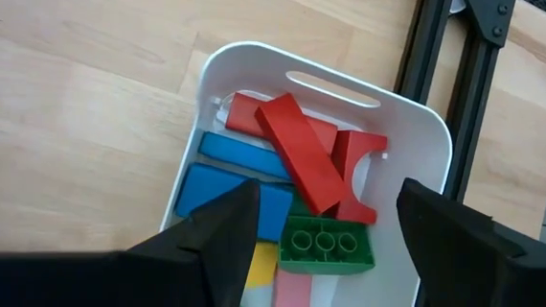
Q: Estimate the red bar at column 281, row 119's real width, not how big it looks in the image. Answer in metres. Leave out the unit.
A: 0.028
